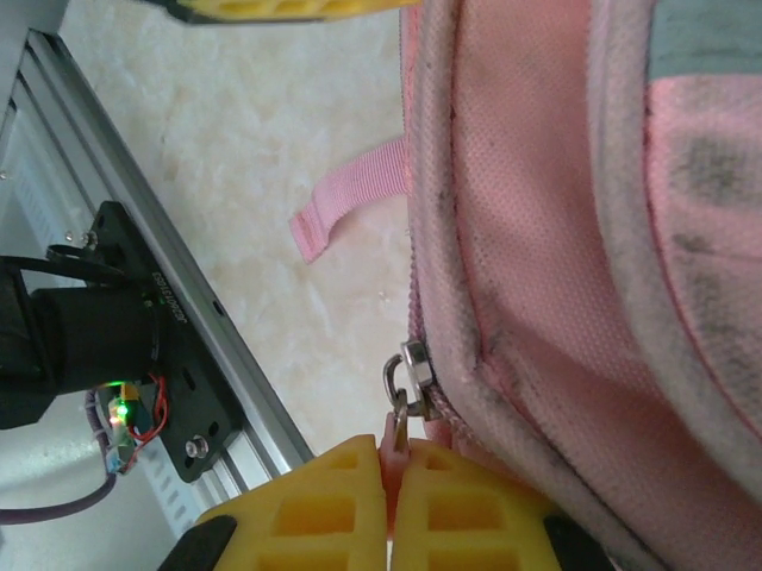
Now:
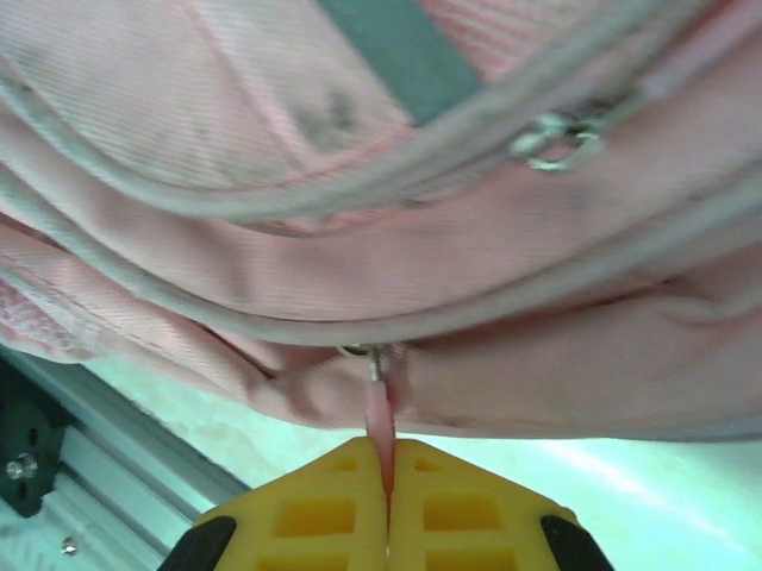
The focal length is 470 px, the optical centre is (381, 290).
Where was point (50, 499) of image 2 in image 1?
[206, 473]
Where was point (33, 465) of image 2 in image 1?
[206, 449]
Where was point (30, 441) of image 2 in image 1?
[210, 432]
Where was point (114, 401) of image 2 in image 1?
[296, 442]
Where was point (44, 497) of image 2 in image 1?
[203, 473]
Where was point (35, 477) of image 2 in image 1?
[203, 458]
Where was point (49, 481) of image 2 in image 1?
[211, 462]
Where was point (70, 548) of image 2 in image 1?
hidden
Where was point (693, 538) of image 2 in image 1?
out of view
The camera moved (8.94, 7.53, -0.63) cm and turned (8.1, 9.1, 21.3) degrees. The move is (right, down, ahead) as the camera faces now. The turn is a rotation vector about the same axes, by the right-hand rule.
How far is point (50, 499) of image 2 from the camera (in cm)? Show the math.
Match in image 1: (206, 473)
Lens distortion: small
Without the rotation = (206, 473) rotated by (-8.1, -9.1, -21.3) degrees = (205, 645)
Disparity in x = 205 - 50 = 155 px
Pixels from centre = 205 - 381 = -176 px
Depth = (focal length · move right - pixels from centre · move ahead) / disparity = (470 · 8.94 - (-176) · (-0.63)) / 155 = (4201.8 - 110.88) / 155 = 4090.92 / 155 = 26.4 cm
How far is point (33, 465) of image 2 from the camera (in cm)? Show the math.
Match in image 1: (206, 449)
Lens distortion: small
Without the rotation = (206, 449) rotated by (-8.1, -9.1, -21.3) degrees = (196, 617)
Disparity in x = 196 - 33 = 163 px
Pixels from centre = 196 - 381 = -185 px
Depth = (focal length · move right - pixels from centre · move ahead) / disparity = (470 · 8.94 - (-185) · (-0.63)) / 163 = (4201.8 - 116.55) / 163 = 4085.25 / 163 = 25.1 cm
